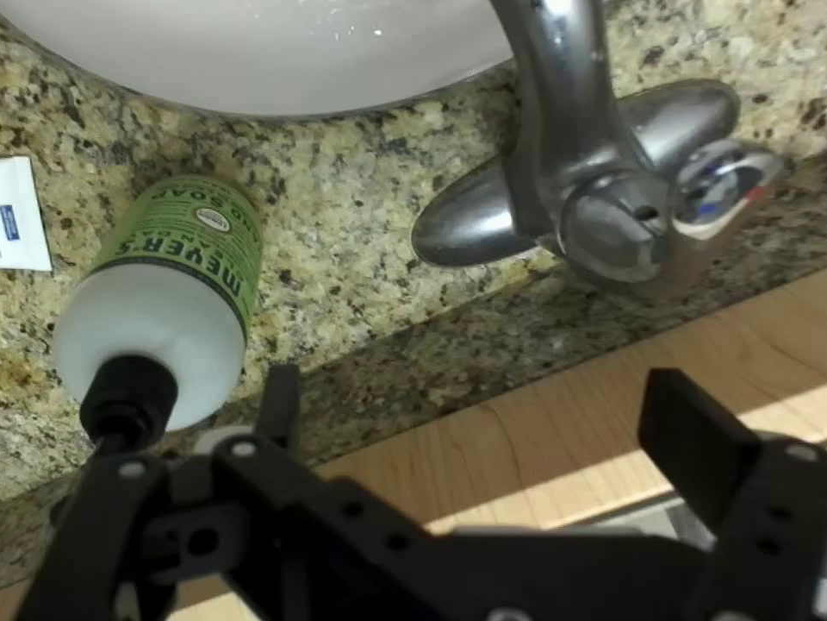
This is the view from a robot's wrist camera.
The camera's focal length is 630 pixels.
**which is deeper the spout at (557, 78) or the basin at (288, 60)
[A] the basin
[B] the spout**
[A] the basin

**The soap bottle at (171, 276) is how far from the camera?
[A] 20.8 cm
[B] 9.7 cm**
[A] 20.8 cm

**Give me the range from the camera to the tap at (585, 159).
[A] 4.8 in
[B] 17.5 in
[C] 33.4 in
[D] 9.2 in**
[D] 9.2 in

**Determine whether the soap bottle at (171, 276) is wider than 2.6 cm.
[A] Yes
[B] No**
[A] Yes

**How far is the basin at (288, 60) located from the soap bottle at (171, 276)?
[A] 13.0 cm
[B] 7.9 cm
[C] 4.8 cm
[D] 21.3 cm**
[A] 13.0 cm

